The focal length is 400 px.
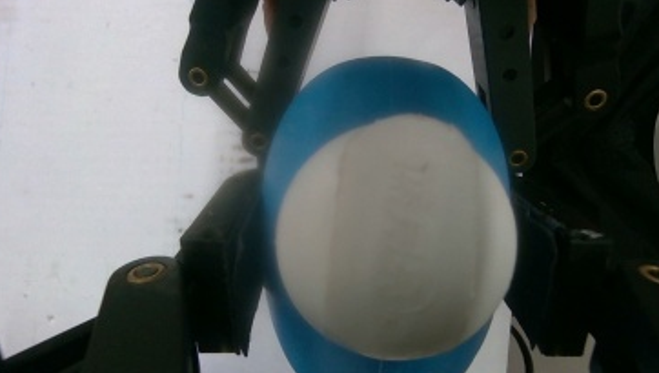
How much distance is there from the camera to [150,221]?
0.361 metres

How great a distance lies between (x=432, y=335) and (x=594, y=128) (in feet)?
1.519

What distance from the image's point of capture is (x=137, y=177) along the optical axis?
0.363 meters

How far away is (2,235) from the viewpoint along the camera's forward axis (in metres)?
0.375

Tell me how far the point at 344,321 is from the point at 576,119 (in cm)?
8.3

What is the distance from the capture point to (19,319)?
371 mm

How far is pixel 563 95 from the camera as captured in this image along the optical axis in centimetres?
10.0

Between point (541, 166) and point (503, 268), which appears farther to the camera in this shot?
point (541, 166)

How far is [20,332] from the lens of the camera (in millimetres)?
370

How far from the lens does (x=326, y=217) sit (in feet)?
0.197

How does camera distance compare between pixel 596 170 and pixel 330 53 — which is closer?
pixel 330 53

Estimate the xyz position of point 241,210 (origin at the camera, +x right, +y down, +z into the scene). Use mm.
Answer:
(-18, 5, 82)

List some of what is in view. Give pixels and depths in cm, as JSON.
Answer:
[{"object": "round white cap", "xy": [397, 239], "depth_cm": 5.9}]

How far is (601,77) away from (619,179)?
40.2 centimetres

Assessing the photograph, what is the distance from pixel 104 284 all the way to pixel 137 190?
0.092 meters

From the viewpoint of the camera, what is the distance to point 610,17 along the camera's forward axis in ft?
0.275

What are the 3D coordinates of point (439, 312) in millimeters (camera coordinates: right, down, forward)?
(17, 19, 60)

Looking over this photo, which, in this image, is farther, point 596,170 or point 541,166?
point 541,166
